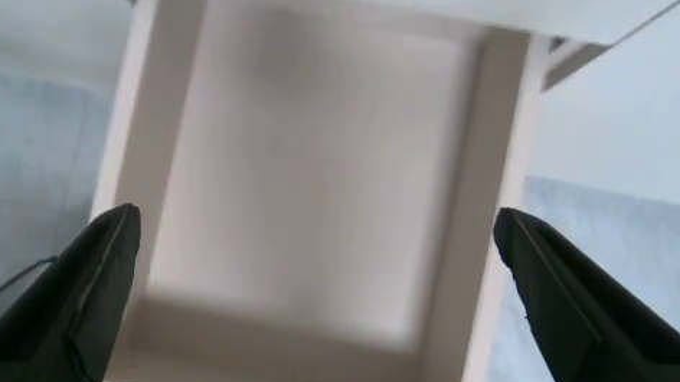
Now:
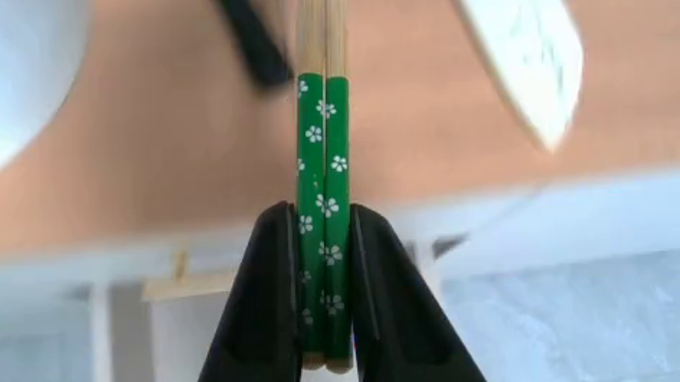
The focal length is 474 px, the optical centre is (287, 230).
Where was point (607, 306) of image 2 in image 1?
[656, 263]
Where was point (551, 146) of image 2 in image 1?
out of view
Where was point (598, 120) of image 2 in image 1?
out of view
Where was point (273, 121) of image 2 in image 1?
out of view
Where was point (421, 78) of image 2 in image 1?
out of view
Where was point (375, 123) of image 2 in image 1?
out of view
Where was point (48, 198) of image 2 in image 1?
out of view
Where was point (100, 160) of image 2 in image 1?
out of view
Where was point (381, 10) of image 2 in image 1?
out of view
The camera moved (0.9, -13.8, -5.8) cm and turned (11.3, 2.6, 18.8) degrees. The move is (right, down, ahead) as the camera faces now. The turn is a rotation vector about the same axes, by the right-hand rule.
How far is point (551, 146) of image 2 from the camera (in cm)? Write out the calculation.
Match in image 1: out of view, so can't triangulate
Estimated depth ≈ 21.7 cm
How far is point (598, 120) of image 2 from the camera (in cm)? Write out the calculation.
Match in image 1: out of view, so can't triangulate
Estimated depth ≈ 22.1 cm
